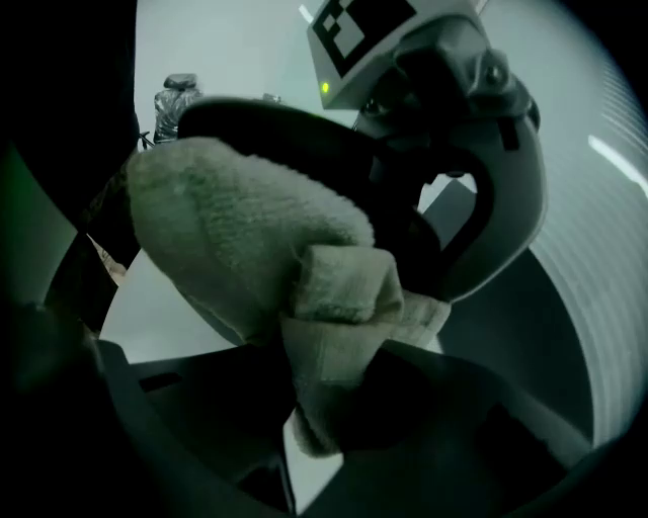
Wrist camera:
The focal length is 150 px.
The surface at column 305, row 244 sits 0.07 metres from the camera.
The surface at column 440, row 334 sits 0.27 metres from the camera.
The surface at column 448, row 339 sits 0.25 metres from the camera.
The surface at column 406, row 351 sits 0.06 metres from the camera.
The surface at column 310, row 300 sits 0.07 metres from the camera.
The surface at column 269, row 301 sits 0.08 metres from the camera.
